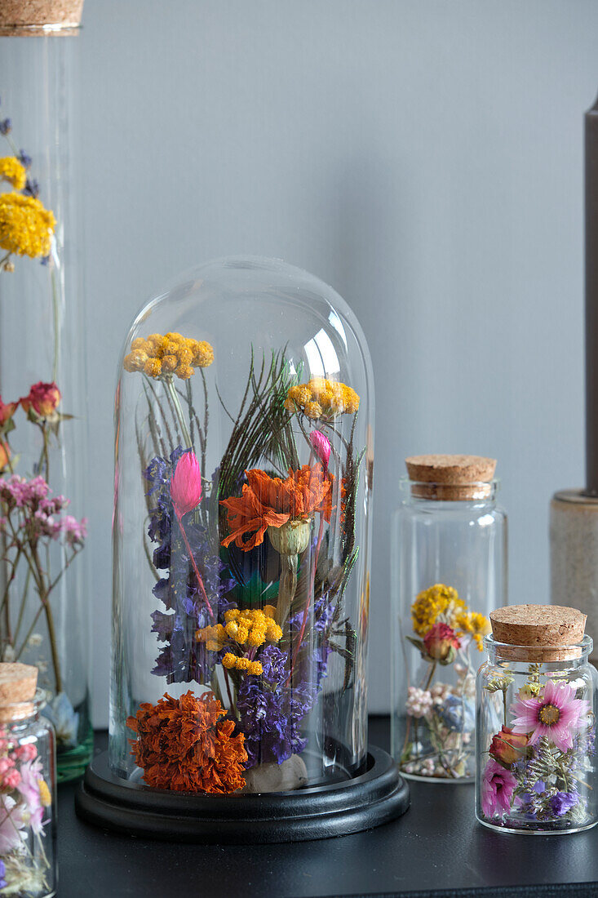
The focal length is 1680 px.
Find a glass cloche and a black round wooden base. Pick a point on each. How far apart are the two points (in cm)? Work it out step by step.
Glass cloche: at (242, 535), depth ~ 70.6 cm
Black round wooden base: at (245, 810), depth ~ 69.4 cm
Difference across the image ~ 11.3 cm
Depth difference = 70.6 - 69.4 = 1.2 cm
Distance = sqrt(difference across the image**2 + depth difference**2) = sqrt(11.3**2 + 1.2**2) = 11.4 cm
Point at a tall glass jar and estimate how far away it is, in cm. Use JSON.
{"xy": [442, 609], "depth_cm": 80.9}
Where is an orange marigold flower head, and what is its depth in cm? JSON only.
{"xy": [188, 745], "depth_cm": 70.4}
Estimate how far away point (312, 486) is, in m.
0.711
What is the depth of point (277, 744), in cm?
70.9
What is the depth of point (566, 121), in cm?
90.5
